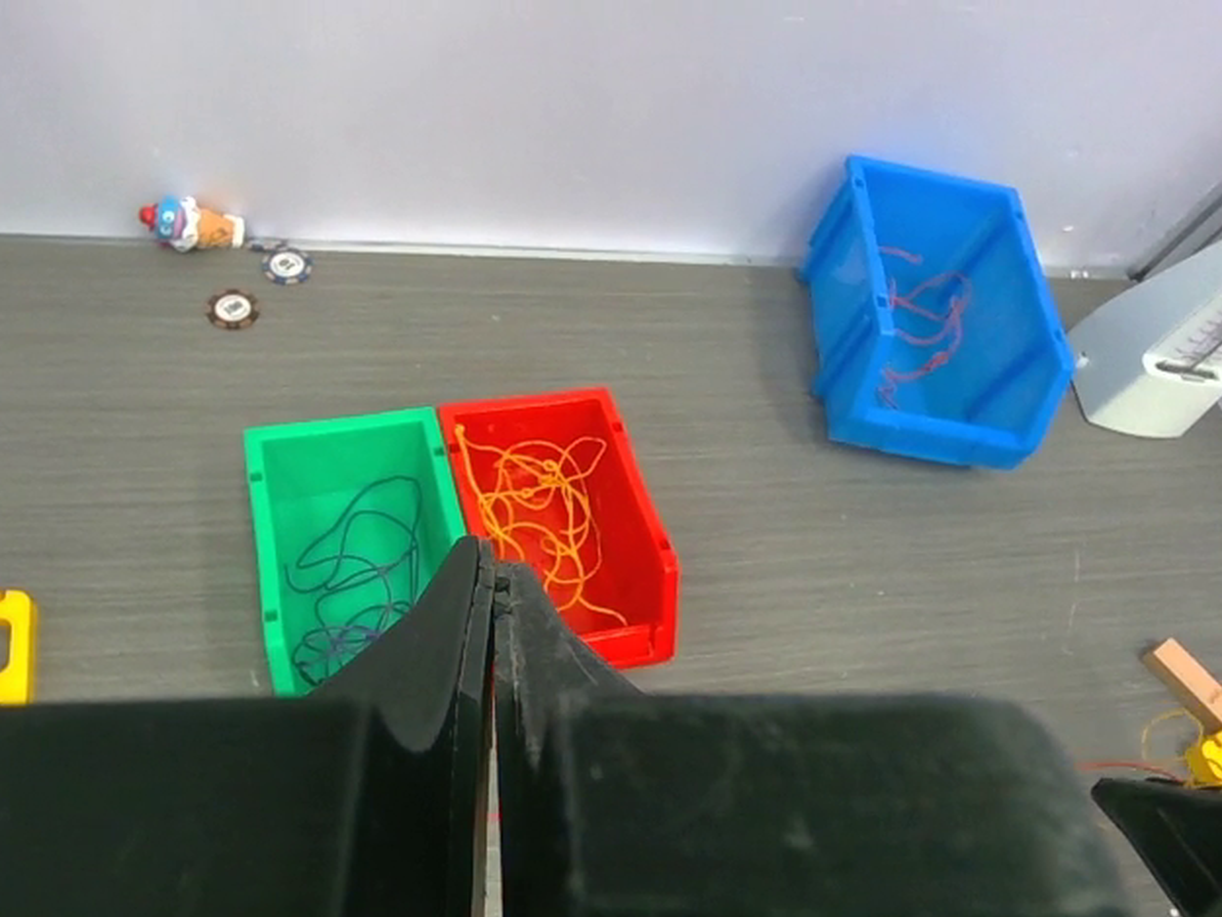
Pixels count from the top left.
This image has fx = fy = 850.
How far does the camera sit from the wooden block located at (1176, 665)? Roughly 0.607 meters.
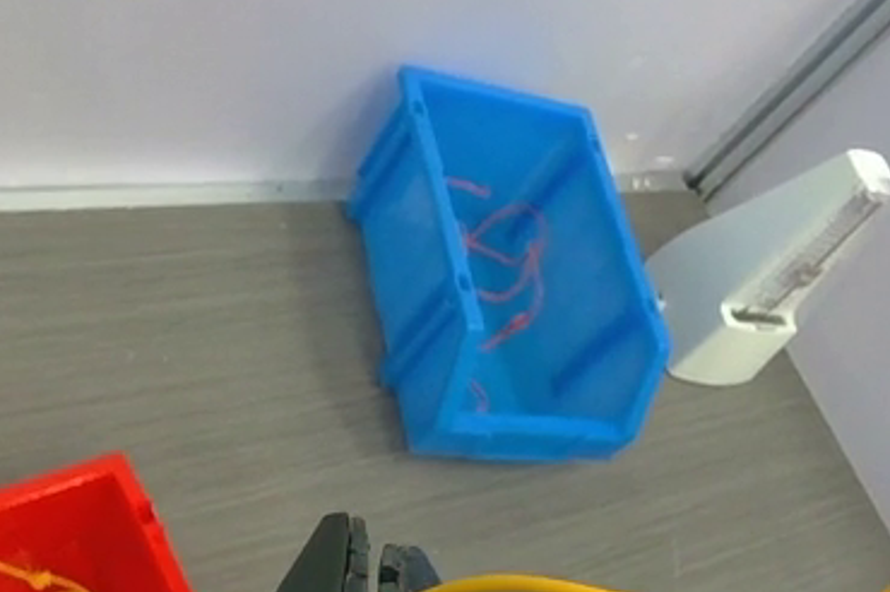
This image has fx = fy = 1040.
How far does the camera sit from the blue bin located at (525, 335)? Roughly 0.745 meters.
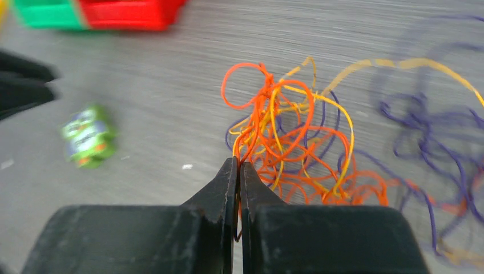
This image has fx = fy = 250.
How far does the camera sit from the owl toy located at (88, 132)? Roughly 0.279 meters.
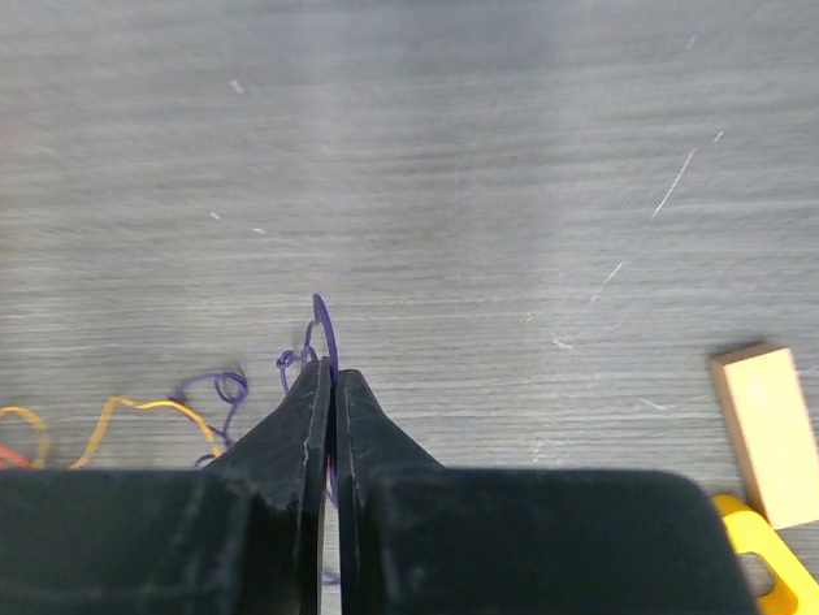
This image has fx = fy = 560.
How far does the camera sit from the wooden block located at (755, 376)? Roughly 0.228 meters.
